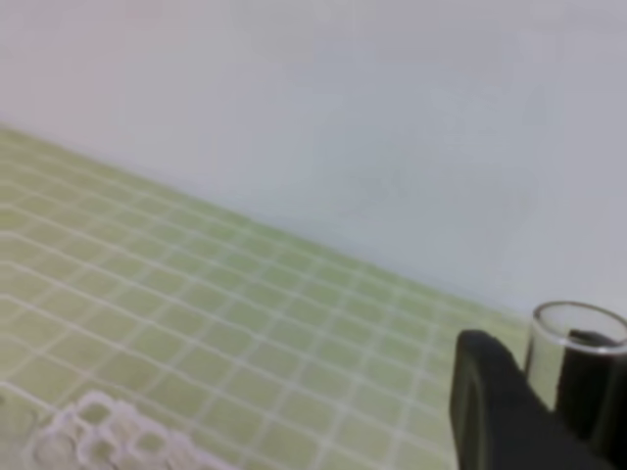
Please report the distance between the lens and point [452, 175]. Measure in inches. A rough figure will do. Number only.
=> 24
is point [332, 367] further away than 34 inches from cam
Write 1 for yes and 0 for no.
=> 0
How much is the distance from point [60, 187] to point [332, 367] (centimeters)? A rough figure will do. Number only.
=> 39
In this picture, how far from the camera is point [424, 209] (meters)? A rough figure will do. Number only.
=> 0.63
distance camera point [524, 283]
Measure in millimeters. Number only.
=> 618
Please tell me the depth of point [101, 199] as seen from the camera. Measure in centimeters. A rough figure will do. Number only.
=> 69
